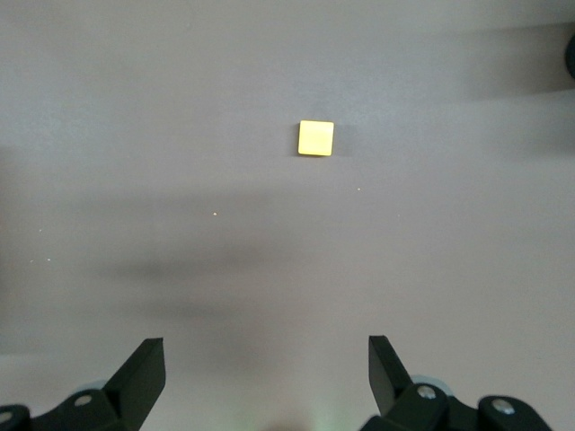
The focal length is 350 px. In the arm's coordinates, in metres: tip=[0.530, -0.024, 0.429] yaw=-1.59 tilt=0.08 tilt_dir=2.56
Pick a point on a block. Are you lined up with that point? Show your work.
Block: pixel (315, 137)
Where the gripper would land: (291, 204)
Error right in the image ≈ 0.039 m
Error up in the image ≈ 0.108 m
Image right, in the arm's axes = (cos(yaw), sin(yaw)) = (cos(-1.59), sin(-1.59)) = (-0.019, -1.000)
Image up, in the arm's axes = (-sin(yaw), cos(yaw)) = (1.000, -0.019)
Move = error right × image right + error up × image up = 0.039 × (-0.019, -1.000) + 0.108 × (1.000, -0.019) = (0.107, -0.041) m
Target = tip + move = (0.530, -0.024) + (0.107, -0.041) = (0.637, -0.065) m
Distance to move = √(0.107² + (-0.041)²) = 0.115 m
Lined up (within 0.02 m)? 0.115 ≥ 0.02, so no
